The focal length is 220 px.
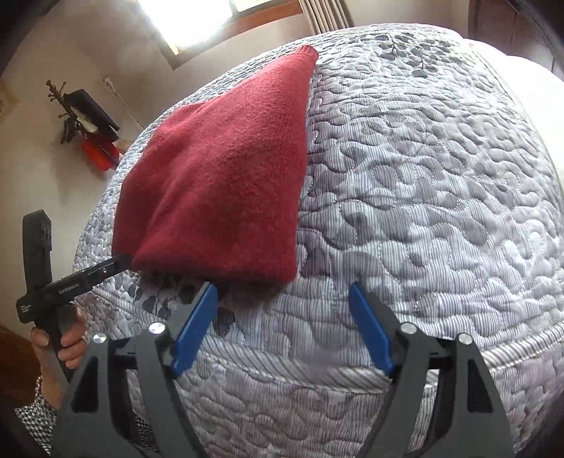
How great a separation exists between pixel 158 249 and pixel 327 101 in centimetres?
22.6

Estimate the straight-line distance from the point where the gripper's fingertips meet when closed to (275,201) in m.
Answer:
0.055

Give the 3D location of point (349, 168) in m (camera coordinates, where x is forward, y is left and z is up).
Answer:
(0.154, -0.049, 0.048)

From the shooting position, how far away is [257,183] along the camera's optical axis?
13.2 centimetres

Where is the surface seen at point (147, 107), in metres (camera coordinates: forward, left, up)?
(1.868, 1.608, 1.463)

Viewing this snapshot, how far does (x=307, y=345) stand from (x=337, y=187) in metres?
0.106

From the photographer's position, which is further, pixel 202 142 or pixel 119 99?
pixel 119 99

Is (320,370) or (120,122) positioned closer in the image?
(320,370)

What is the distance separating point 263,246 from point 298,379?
8.1 cm

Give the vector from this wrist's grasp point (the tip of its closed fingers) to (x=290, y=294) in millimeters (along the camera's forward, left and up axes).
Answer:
(0, -3, -2)

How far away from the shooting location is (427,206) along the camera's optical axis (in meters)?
0.119

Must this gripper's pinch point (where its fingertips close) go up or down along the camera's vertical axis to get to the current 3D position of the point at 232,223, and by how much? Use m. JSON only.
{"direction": "up", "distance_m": 0.041}

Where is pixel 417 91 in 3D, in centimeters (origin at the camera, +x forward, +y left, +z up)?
(16.6, -14.5, 15.3)

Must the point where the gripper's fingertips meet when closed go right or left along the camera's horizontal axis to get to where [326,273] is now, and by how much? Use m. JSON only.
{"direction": "right", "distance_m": 0.024}

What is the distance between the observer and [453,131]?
0.435 feet

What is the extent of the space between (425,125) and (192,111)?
0.931 ft

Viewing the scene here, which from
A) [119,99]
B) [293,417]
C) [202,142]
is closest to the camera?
[293,417]

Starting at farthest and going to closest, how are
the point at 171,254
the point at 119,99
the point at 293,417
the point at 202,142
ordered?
the point at 119,99, the point at 202,142, the point at 171,254, the point at 293,417

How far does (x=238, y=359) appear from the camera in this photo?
0.120m

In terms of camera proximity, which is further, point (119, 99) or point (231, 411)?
point (119, 99)

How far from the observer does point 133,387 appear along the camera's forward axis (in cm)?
13.9

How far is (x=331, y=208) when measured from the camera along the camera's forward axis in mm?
144

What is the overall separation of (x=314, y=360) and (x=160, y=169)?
0.707ft

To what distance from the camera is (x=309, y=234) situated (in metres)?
0.143

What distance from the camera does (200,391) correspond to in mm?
120

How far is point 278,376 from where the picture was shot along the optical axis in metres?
0.107
